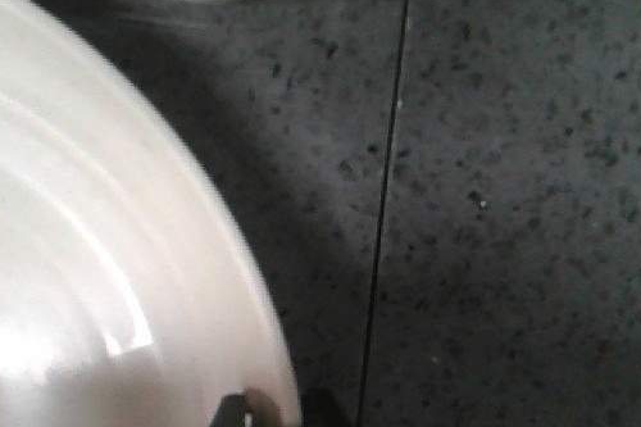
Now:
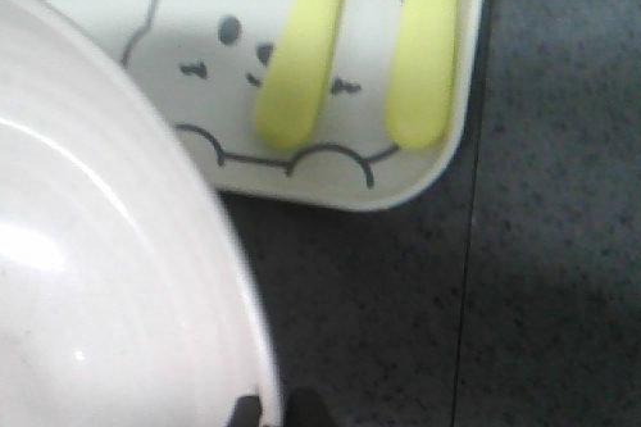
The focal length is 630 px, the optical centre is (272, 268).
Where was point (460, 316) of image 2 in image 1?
[383, 190]
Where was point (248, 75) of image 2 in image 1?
out of view
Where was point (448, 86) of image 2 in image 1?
out of view
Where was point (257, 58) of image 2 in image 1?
out of view
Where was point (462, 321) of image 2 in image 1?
[385, 199]
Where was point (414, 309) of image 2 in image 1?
[307, 181]
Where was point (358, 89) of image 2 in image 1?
out of view
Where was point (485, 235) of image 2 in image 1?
[427, 45]
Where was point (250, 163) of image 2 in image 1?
out of view
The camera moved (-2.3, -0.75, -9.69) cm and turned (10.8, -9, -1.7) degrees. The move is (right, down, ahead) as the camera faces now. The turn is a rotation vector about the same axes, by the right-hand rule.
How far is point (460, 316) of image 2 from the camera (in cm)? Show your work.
Match in image 1: (383, 190)
Lens distortion: small
Corrected for the turn = (383, 190) rotated by (-10.8, 9, 1.7) degrees = (489, 314)
Disparity in x = 489 - 460 = 29 px
Pixels from centre = 489 - 272 = 217 px
Depth = (focal length * move right - pixels from centre * move ahead) / disparity = (630 * (-2.3) - 217 * (-9.69)) / 29 = (-1449 - (-2102.73)) / 29 = 653.73 / 29 = 22.5 cm
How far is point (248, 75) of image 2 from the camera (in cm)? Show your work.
Match in image 1: out of view, so can't triangulate
Estimated depth: about 23.9 cm
